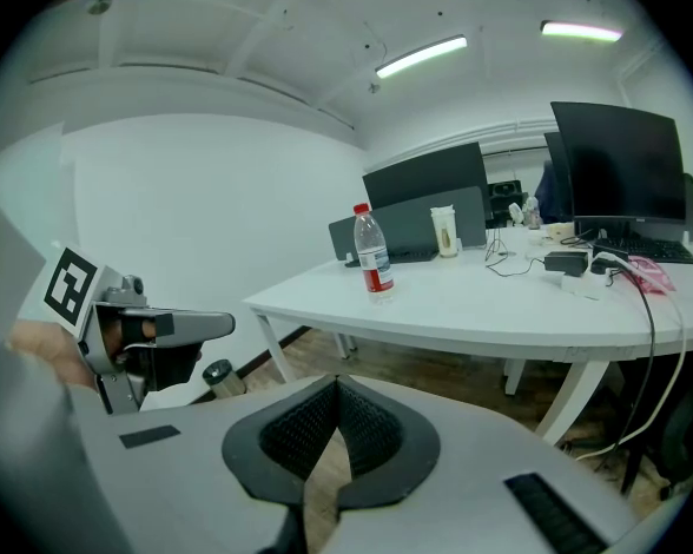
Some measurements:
Query: Where in the image can you see a bottle?
Result: 375,256
Query: From where this photo was taken, how far away is the spot at 299,241 in metres? No need to be exact. Leave out the unit.
Result: 1.9
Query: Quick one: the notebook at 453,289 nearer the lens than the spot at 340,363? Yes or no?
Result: not in this picture
